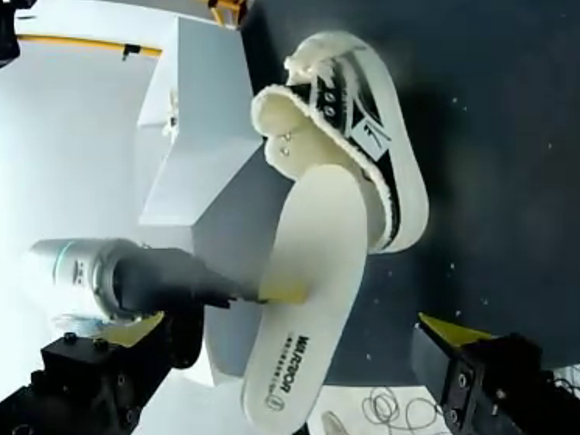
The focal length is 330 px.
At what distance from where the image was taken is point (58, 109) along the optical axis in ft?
4.598

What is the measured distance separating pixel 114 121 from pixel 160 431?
5.353 ft

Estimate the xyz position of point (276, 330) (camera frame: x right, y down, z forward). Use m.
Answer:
(-0.012, 0.096, 0.268)

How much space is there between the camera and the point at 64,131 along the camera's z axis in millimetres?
1404

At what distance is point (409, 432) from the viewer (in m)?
1.058

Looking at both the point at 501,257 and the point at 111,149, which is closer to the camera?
the point at 501,257

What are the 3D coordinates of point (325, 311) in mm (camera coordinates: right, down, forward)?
(29, 76, 256)

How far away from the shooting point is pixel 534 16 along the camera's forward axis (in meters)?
0.172

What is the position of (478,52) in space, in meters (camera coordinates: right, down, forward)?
(0.163, -0.142, 0.223)

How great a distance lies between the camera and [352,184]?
0.882 ft

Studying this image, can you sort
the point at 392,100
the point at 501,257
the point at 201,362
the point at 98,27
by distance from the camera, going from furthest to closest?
1. the point at 98,27
2. the point at 201,362
3. the point at 392,100
4. the point at 501,257

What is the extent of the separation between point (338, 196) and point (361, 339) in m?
0.174

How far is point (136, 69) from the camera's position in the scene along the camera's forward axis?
1.728m

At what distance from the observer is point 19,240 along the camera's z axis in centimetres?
114.9

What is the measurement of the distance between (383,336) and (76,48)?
7.214 feet

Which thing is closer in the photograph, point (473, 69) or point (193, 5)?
point (473, 69)

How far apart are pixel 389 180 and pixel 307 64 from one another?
13.9 centimetres

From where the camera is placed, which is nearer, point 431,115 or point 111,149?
point 431,115

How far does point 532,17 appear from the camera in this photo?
0.174 meters

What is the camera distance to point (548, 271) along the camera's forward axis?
0.185 metres

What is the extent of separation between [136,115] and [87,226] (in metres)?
0.692

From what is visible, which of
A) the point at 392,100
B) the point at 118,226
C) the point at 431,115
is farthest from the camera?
the point at 118,226

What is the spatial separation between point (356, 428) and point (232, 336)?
43.30 inches
